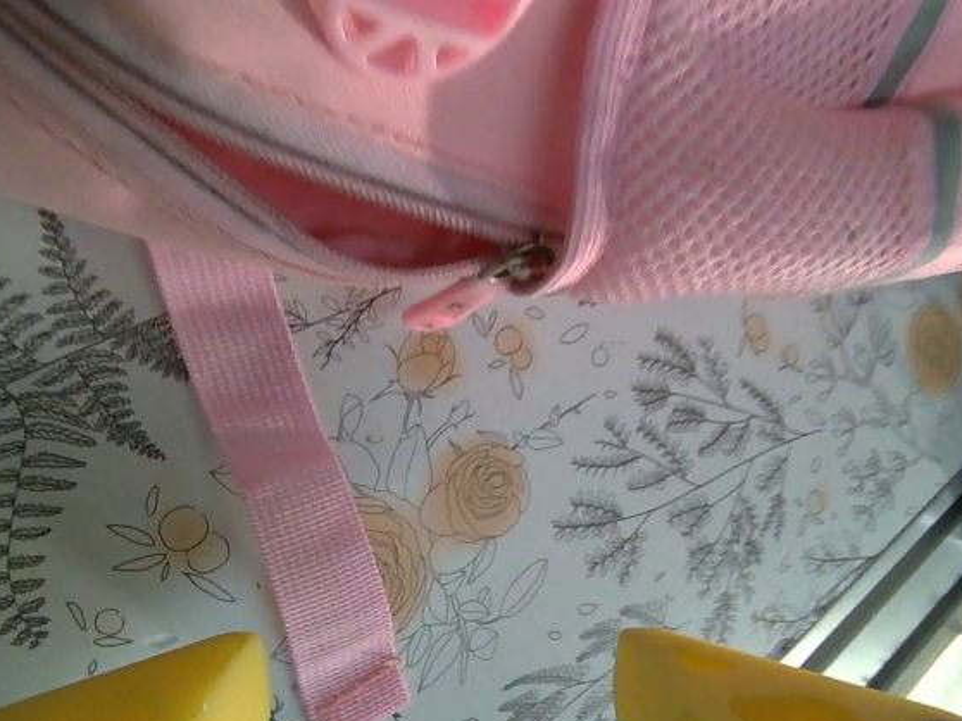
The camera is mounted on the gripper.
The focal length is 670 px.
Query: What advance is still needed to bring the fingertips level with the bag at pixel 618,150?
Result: 5.8 cm.
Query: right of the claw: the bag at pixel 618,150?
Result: Yes.
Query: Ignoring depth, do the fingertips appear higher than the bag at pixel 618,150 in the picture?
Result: No.
